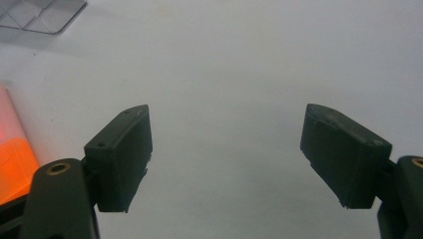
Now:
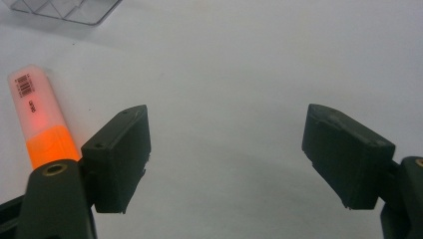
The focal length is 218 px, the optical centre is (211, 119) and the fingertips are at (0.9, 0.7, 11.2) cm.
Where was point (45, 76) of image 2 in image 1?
[4, 88]
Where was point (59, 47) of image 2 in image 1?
[19, 58]
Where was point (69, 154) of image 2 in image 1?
[27, 166]
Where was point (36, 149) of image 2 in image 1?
out of view
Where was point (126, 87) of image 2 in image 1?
[90, 94]
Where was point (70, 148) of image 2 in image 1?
[29, 160]
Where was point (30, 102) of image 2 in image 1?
out of view
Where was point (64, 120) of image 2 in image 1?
[24, 132]
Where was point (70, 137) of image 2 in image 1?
[30, 149]
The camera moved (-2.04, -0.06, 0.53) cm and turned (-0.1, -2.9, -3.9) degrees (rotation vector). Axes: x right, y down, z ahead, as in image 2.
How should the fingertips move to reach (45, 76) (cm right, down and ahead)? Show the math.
Same point in image 1: (4, 88)
Lens distortion: small
Without the rotation = (4, 88) rotated by (0.1, 2.9, 3.9) degrees = (26, 76)
Disparity in x = 26 - 45 = -19 px
Pixels from centre = 26 - 211 = -185 px
Depth = (focal length * move right - pixels from centre * move ahead) / disparity = (218 * (-2.04) - (-185) * 0.53) / (-19) = (-444.72 - (-98.05)) / (-19) = -346.67 / (-19) = 18.2 cm
Right of the camera ~ -14.0 cm
Down from the camera ~ -3.7 cm
Offset = (right, down, depth) - fingertips = (-14.0, -3.7, 18.2) - (0.9, 0.7, 11.2) = (-14.9, -4.4, 7.0) cm
Would the fingertips close on that exact spot? no
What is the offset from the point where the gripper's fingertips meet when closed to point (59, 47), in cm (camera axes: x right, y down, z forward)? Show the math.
Same point in image 1: (19, 58)
Lens distortion: small
Without the rotation = (19, 58) rotated by (0.1, 2.9, 3.9) degrees = (42, 48)
Disparity in x = 42 - 59 = -17 px
Pixels from centre = 42 - 211 = -169 px
Depth = (focal length * move right - pixels from centre * move ahead) / disparity = (218 * (-2.04) - (-169) * 0.53) / (-17) = (-444.72 - (-89.57)) / (-17) = -355.15 / (-17) = 20.9 cm
Right of the camera ~ -14.7 cm
Down from the camera ~ -7.0 cm
Offset = (right, down, depth) - fingertips = (-14.7, -7.0, 20.9) - (0.9, 0.7, 11.2) = (-15.6, -7.7, 9.7) cm
Would the fingertips close on that exact spot? no
